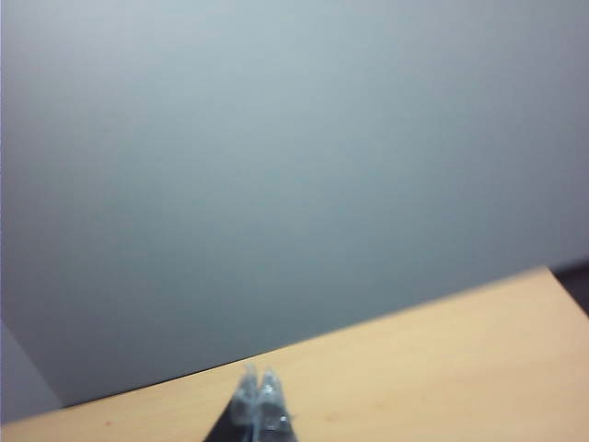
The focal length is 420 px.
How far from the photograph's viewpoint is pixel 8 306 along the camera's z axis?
80.7 centimetres

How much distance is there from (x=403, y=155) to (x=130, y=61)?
0.425 m

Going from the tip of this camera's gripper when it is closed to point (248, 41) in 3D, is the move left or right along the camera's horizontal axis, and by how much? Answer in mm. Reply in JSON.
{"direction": "left", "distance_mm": 64}

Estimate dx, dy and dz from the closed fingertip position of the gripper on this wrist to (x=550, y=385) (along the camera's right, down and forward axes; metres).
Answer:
(0.287, 0.146, 0.369)

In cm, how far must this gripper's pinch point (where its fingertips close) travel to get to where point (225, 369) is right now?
73.5

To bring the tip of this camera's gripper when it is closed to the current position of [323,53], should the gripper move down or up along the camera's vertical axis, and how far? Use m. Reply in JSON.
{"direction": "up", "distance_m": 0.269}

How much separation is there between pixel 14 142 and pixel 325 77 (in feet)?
1.676

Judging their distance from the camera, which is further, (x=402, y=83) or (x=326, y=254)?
(x=326, y=254)

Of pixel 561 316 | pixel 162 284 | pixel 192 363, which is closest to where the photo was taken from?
pixel 561 316

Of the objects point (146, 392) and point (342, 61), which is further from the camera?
point (146, 392)

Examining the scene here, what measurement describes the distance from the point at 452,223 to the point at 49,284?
72.2 cm

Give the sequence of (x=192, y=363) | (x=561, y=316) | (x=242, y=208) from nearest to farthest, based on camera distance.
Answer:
(x=561, y=316) → (x=242, y=208) → (x=192, y=363)

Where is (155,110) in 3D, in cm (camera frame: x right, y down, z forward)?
(-21.9, -16.6, 63.6)

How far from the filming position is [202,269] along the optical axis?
0.732 metres

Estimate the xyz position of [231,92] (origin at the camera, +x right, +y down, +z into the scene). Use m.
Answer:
(-0.100, -0.187, 0.616)

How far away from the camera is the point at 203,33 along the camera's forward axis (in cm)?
59.0

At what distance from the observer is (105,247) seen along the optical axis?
2.411 feet

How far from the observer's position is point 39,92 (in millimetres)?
646

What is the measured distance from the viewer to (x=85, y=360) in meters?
0.841

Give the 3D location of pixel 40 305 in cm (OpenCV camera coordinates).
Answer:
(-49.2, 16.2, 79.9)

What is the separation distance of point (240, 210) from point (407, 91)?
312 millimetres

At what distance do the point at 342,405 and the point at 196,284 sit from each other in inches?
12.95

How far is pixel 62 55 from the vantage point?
0.621 metres

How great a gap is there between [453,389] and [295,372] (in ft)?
0.849

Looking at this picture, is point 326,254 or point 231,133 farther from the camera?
point 326,254

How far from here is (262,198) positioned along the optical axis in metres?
0.673

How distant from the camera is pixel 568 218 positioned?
2.079 ft
